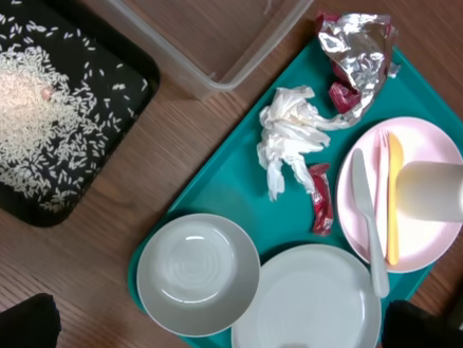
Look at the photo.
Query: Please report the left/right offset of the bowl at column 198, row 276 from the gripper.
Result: 25 millimeters to the left
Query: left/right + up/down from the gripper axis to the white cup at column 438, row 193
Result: 234 millimeters to the right and 92 millimeters down
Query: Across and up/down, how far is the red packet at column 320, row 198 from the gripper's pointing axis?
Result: 113 millimeters to the right and 108 millimeters down
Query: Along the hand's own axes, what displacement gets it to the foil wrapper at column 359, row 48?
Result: 150 millimeters to the right, 49 millimeters up and 330 millimeters forward
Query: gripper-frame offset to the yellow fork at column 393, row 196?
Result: 210 millimeters to the right, 117 millimeters down and 302 millimeters forward
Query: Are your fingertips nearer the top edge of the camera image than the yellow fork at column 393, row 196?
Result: no
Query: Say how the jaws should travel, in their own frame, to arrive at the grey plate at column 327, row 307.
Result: 128 millimeters to the right, 237 millimeters down and 240 millimeters forward
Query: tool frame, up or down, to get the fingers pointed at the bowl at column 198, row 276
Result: down
